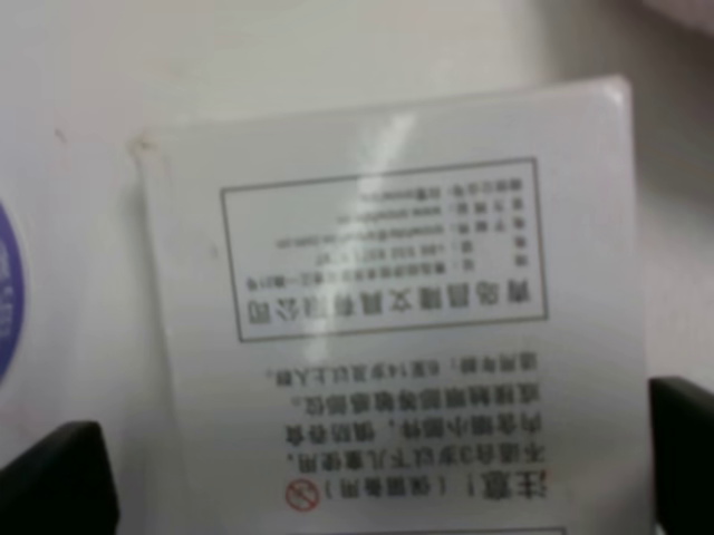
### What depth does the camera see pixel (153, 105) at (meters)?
Around 0.150 meters

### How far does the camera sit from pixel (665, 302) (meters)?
Around 0.141 meters

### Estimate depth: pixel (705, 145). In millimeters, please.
Around 138 millimeters

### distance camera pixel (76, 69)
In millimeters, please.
Around 151 millimeters

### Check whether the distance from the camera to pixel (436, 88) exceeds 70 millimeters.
Yes

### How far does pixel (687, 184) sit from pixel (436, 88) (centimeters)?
Around 5.5 centimeters

